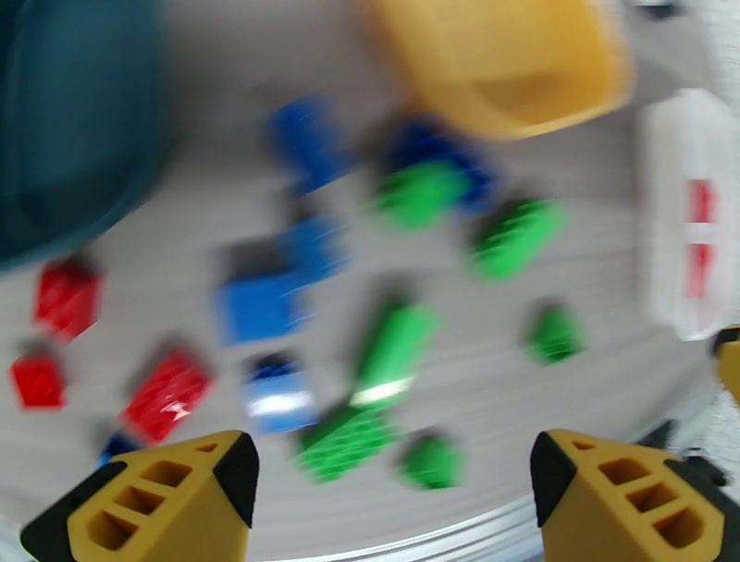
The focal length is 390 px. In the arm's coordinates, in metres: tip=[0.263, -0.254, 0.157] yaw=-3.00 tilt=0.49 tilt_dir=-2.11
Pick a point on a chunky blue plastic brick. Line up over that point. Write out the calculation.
Chunky blue plastic brick: pixel (304, 133)
Going straight down, the gripper lands at: (304, 331)
Gap right in the picture ≈ -0.004 m
Gap up in the picture ≈ 0.111 m
Picture right, in the arm's axes = (cos(yaw), sin(yaw)) = (cos(-3.00), sin(-3.00)) = (-0.990, -0.141)
Picture up, in the arm's axes = (-sin(yaw), cos(yaw)) = (0.141, -0.990)
Move = gap right × picture right + gap up × picture up = -0.004 × (-0.990, -0.141) + 0.111 × (0.141, -0.990) = (0.020, -0.109) m
Target = tip + move = (0.263, -0.254) + (0.020, -0.109) = (0.283, -0.363) m
Distance to move = √(0.020² + (-0.109)²) = 0.111 m
Already lined up (within 0.02 m)? 0.111 ≥ 0.02, so no
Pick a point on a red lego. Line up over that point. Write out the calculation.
Red lego: pixel (178, 383)
Going straight down, the gripper lands at: (304, 331)
Gap right in the picture ≈ -0.079 m
Gap up in the picture ≈ -0.024 m
Picture right, in the arm's axes = (cos(yaw), sin(yaw)) = (cos(-3.00), sin(-3.00)) = (-0.990, -0.141)
Picture up, in the arm's axes = (-sin(yaw), cos(yaw)) = (0.141, -0.990)
Move = gap right × picture right + gap up × picture up = -0.079 × (-0.990, -0.141) + (-0.024) × (0.141, -0.990) = (0.075, 0.035) m
Target = tip + move = (0.263, -0.254) + (0.075, 0.035) = (0.338, -0.219) m
Distance to move = √(0.075² + 0.035²) = 0.083 m
Already lined up (within 0.02 m)? 0.083 ≥ 0.02, so no
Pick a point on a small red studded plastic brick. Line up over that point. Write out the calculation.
Small red studded plastic brick: pixel (67, 297)
Going straight down, the gripper lands at: (304, 331)
Gap right in the picture ≈ -0.143 m
Gap up in the picture ≈ 0.030 m
Picture right, in the arm's axes = (cos(yaw), sin(yaw)) = (cos(-3.00), sin(-3.00)) = (-0.990, -0.141)
Picture up, in the arm's axes = (-sin(yaw), cos(yaw)) = (0.141, -0.990)
Move = gap right × picture right + gap up × picture up = -0.143 × (-0.990, -0.141) + 0.030 × (0.141, -0.990) = (0.146, -0.010) m
Target = tip + move = (0.263, -0.254) + (0.146, -0.010) = (0.409, -0.264) m
Distance to move = √(0.146² + (-0.010)²) = 0.146 m
Already lined up (within 0.02 m)? 0.146 ≥ 0.02, so no
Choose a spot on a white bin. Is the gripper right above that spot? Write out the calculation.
White bin: pixel (687, 178)
Going straight down, the gripper lands at: (304, 331)
Gap right in the picture ≈ 0.297 m
Gap up in the picture ≈ 0.115 m
Picture right, in the arm's axes = (cos(yaw), sin(yaw)) = (cos(-3.00), sin(-3.00)) = (-0.990, -0.141)
Picture up, in the arm's axes = (-sin(yaw), cos(yaw)) = (0.141, -0.990)
Move = gap right × picture right + gap up × picture up = 0.297 × (-0.990, -0.141) + 0.115 × (0.141, -0.990) = (-0.278, -0.156) m
Target = tip + move = (0.263, -0.254) + (-0.278, -0.156) = (-0.015, -0.410) m
Distance to move = √((-0.278)² + (-0.156)²) = 0.319 m
Lined up (within 0.02 m)? 0.319 ≥ 0.02, so no
